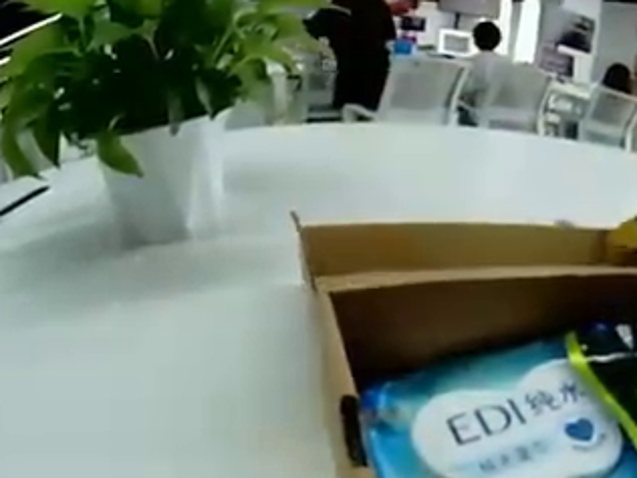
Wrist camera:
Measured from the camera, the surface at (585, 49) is 289.2 cm away.
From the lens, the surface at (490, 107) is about 238.7 cm away.
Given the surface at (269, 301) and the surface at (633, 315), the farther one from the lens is the surface at (269, 301).
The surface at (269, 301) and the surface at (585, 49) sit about 381.0 cm from each other.
